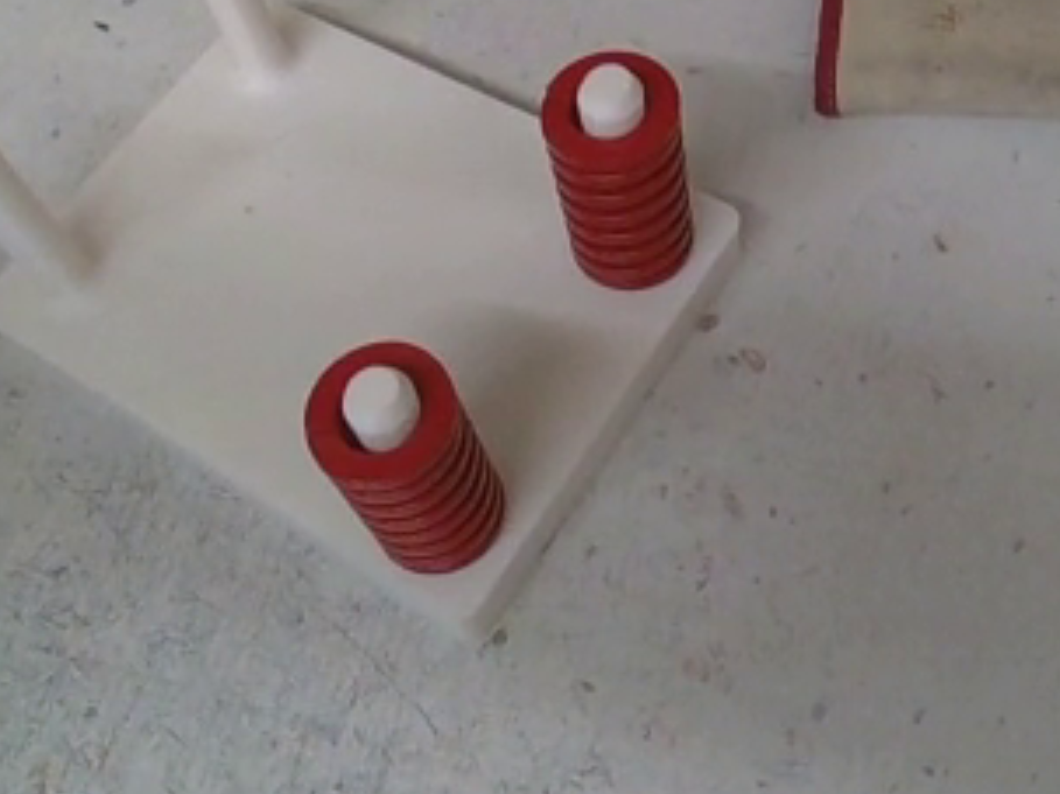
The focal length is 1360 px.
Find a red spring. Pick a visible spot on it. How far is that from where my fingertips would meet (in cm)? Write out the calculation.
Where the fingertips would meet: pixel (545, 743), depth ≈ 9.6 cm
Red spring: pixel (428, 491), depth ≈ 26.1 cm
Forward = object depth − fingertip depth = 26.1 − 9.6 = 16.5 cm
Right of the fingertips ≈ -2.1 cm
Down from the fingertips ≈ 0.9 cm
Straight-line distance = √(forward² + right² + down²) = √(16.5² + (-2.1)² + 0.9²) = 16.7 cm
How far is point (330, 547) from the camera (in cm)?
30.0
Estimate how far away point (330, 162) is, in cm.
35.4
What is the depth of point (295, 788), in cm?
28.7
